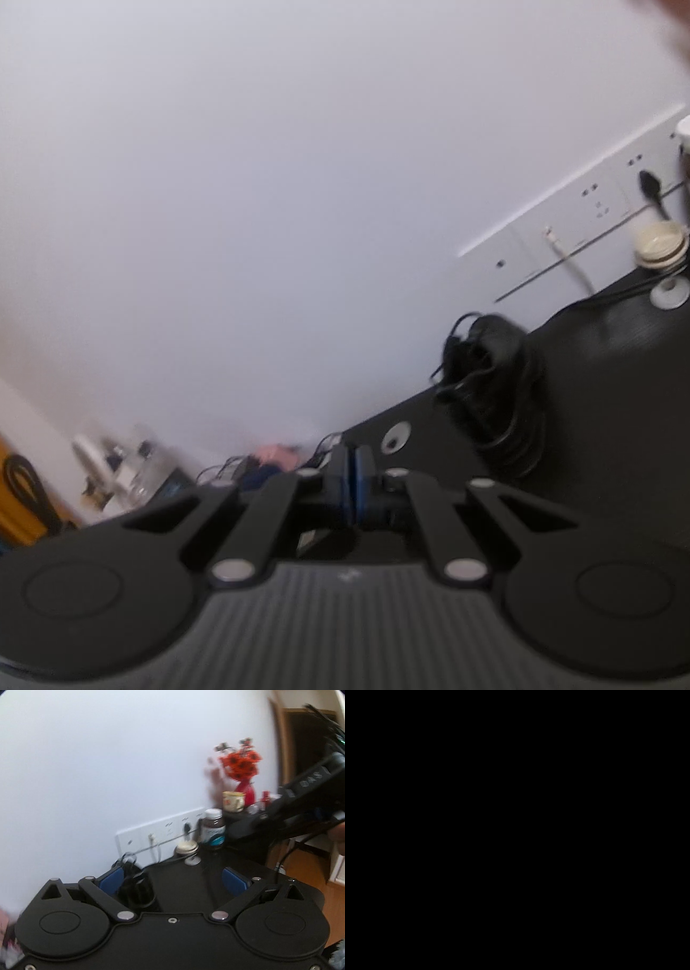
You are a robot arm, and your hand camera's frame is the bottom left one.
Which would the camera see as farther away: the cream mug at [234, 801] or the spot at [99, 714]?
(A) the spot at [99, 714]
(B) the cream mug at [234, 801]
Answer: (B) the cream mug at [234, 801]
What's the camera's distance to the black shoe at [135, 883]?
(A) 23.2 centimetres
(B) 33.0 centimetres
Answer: (B) 33.0 centimetres
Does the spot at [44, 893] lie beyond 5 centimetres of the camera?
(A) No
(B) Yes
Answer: (B) Yes
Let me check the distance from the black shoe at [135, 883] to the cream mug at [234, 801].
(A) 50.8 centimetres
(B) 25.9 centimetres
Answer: (A) 50.8 centimetres
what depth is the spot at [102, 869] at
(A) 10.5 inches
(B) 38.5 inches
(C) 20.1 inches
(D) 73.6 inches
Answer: (C) 20.1 inches
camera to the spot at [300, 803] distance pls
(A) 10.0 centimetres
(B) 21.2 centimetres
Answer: (A) 10.0 centimetres
